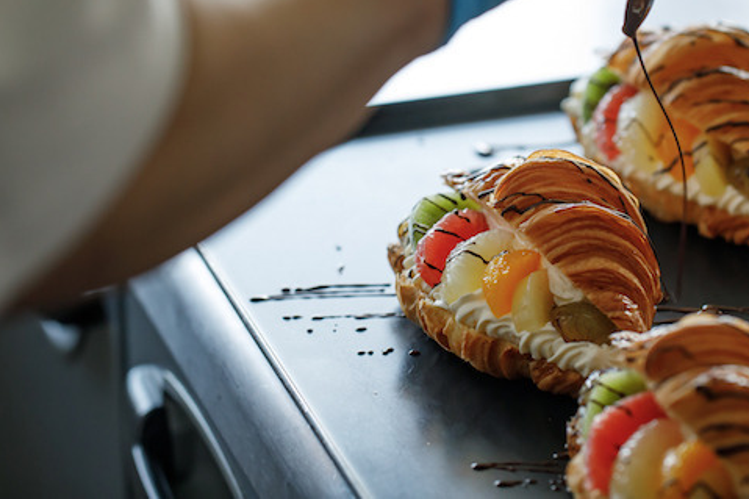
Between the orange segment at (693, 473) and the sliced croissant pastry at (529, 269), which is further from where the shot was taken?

sliced croissant pastry

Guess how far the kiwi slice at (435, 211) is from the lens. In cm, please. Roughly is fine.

99

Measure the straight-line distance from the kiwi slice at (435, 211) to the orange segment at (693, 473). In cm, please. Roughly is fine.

23

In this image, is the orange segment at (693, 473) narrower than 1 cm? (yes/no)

No

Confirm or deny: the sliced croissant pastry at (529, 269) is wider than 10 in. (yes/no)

No

